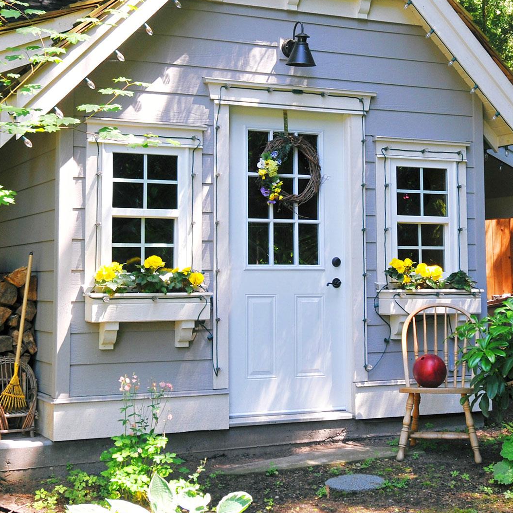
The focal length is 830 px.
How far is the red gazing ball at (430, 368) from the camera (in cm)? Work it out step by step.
Edge pixels: (430, 353), (430, 388)
Actual size ≈ 25.0 cm
Size in the image = 388 − 353 = 35 px
Depth = focal length × actual size / size in the image = 830 × 25.0 / 35 = 592.9 cm
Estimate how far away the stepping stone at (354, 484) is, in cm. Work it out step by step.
Edge pixels: (324, 484), (385, 481)
Actual size ≈ 37.9 cm
Size in the image = √((385 − 324)² + (484 − 481)²) = 61 px
Depth = focal length × actual size / size in the image = 830 × 37.9 / 61 = 515.7 cm
